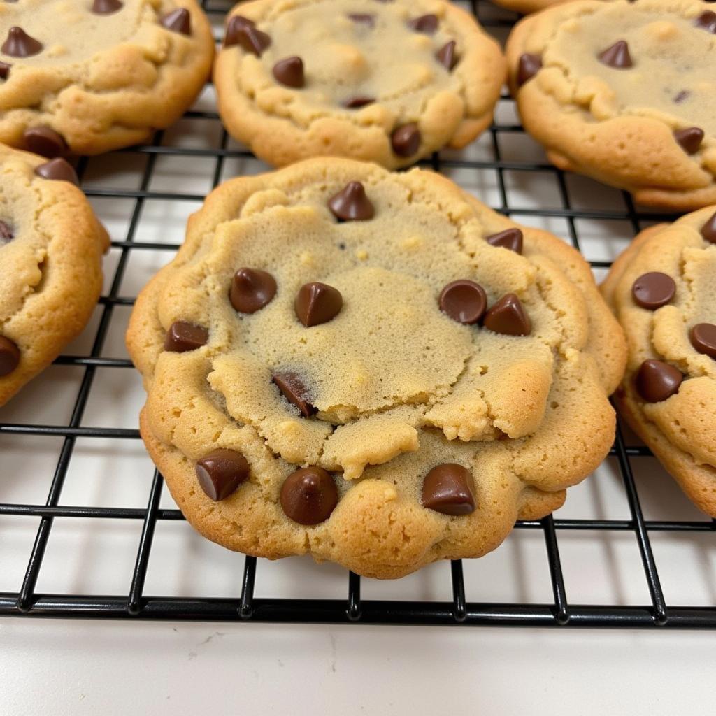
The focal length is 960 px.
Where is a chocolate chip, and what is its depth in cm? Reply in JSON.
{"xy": [308, 496], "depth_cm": 15.6}
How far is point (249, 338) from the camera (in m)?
0.174
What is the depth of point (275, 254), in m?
0.182
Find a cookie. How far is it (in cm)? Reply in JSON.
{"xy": [370, 369], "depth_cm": 16.8}
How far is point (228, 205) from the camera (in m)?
0.189
